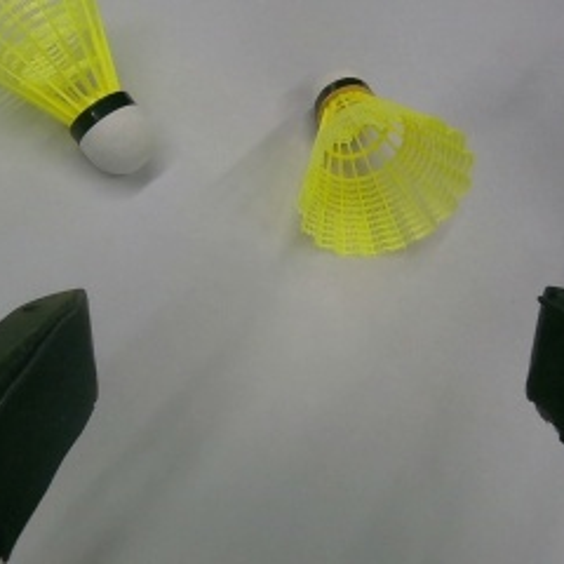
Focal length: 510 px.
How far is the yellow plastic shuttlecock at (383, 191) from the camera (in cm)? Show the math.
True size ≈ 5.9 cm
Edge pixels: (373, 254), (399, 106)
Size in pixels = √((399 - 373)² + (254 - 106)²) = 150 px
Distance from the camera = focal length × true size / size in pixels = 510 × 5.9 / 150 = 20.1 cm
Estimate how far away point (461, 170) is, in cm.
18.6
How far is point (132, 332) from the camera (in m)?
0.174
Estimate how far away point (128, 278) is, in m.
0.183
